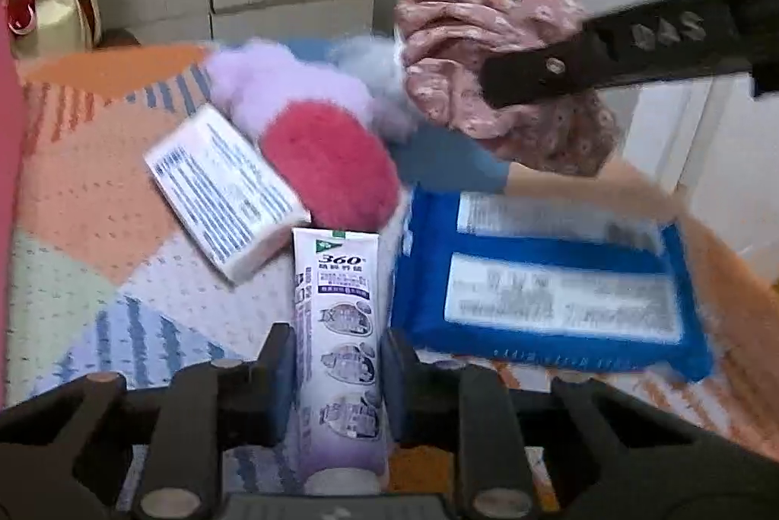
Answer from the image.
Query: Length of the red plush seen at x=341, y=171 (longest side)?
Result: 6.3 centimetres or so.
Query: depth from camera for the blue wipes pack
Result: The depth is 19.5 centimetres.
